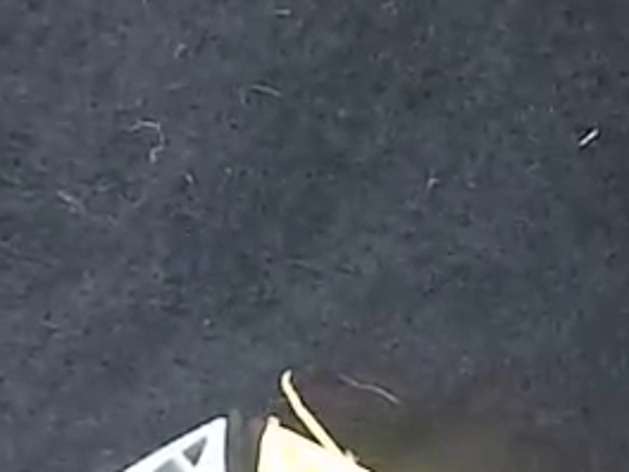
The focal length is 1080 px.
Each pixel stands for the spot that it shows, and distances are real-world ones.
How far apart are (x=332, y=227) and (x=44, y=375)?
48 mm

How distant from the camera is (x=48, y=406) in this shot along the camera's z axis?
154 mm

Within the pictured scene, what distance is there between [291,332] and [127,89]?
45 millimetres

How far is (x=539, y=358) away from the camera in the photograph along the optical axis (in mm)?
163

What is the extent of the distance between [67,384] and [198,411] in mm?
19

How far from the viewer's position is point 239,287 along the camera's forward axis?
16.1cm

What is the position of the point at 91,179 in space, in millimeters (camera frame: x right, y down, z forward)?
(-33, -8, 162)

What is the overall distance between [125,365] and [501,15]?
0.081m

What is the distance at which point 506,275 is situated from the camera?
0.543 ft

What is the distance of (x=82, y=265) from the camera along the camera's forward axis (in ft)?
0.522

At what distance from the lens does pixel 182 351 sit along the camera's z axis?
0.158m

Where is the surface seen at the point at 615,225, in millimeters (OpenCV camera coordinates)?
(47, -2, 169)

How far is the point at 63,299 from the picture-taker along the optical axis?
15.8 centimetres

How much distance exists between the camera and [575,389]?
0.162m

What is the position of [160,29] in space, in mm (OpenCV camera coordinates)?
(-24, -32, 169)

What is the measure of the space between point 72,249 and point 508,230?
0.217 ft

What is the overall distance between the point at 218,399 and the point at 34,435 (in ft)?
0.087

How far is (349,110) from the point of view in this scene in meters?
0.169
